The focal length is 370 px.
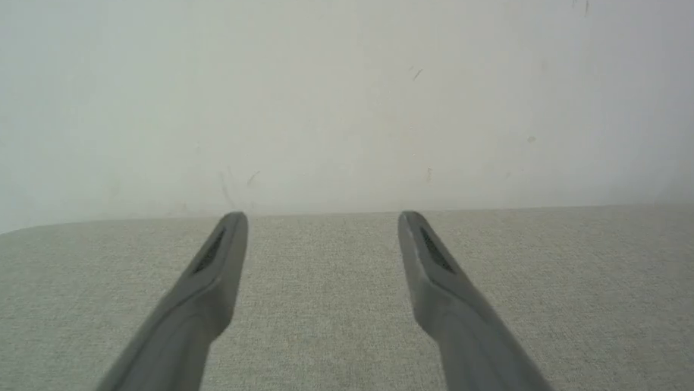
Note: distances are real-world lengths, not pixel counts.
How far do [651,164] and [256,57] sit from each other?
552mm

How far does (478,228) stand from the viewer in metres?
0.372

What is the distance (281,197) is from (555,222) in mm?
322

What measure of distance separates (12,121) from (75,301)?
11.29 inches

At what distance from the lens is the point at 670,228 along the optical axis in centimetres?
35.2

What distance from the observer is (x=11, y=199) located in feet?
1.565

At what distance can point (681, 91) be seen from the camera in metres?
0.464

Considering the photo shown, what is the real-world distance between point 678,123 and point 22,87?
2.709 ft

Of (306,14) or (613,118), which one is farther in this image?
(613,118)

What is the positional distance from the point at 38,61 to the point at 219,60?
8.07 inches

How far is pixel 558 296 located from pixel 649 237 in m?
0.137

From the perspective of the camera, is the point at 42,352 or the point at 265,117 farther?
the point at 265,117

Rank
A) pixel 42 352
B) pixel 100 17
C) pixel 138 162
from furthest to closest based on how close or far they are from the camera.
pixel 138 162 > pixel 100 17 > pixel 42 352

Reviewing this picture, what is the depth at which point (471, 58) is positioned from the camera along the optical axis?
423 millimetres

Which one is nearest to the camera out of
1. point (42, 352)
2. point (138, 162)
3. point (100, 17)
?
point (42, 352)

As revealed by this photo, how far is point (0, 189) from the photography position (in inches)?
18.42

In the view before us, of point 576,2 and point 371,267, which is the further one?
point 576,2

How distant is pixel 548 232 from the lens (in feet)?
1.177

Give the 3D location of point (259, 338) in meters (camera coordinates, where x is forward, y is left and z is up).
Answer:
(0.255, 0.060, -0.096)

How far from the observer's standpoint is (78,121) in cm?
43.0

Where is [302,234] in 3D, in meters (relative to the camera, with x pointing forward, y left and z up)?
(0.370, 0.045, -0.039)

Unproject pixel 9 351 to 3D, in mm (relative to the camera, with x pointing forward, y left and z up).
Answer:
(250, 234, -109)

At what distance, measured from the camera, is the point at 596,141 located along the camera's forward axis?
0.495 meters
